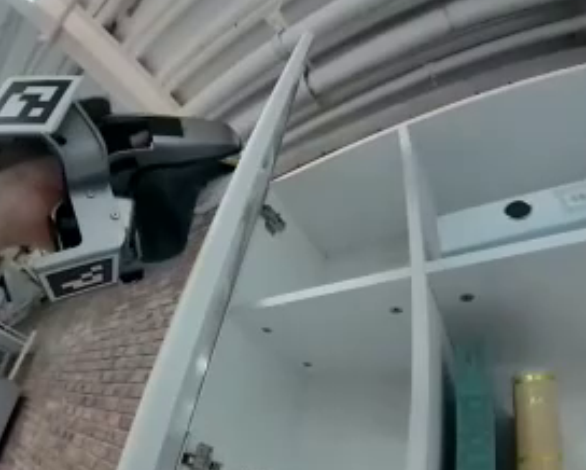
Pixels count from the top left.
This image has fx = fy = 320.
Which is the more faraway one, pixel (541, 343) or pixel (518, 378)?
Pixel (541, 343) is more distant.
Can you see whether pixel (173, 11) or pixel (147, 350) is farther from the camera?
Pixel (173, 11) is deeper.
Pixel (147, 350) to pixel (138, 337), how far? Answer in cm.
It's about 15.5 cm.
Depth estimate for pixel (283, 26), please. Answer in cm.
Approximately 116.0 cm.
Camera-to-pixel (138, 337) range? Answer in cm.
I'd estimate 132.1 cm.
